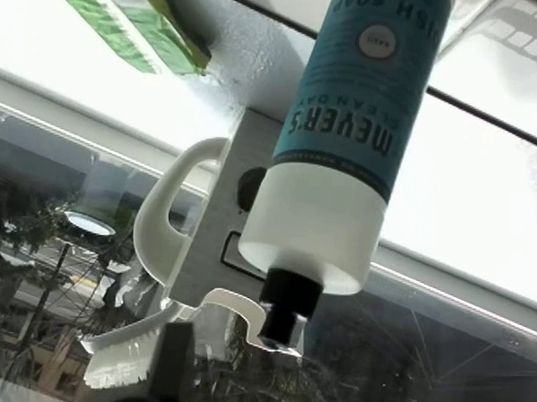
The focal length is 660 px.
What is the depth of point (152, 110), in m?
0.637
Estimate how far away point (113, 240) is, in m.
0.800
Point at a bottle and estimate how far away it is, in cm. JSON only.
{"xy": [346, 101], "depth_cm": 31.2}
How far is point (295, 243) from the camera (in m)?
0.306
